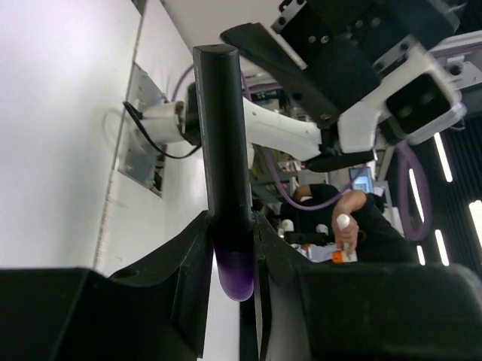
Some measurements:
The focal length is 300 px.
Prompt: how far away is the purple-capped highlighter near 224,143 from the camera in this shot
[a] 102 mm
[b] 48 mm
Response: a

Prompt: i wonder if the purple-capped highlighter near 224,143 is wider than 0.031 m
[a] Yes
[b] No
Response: b

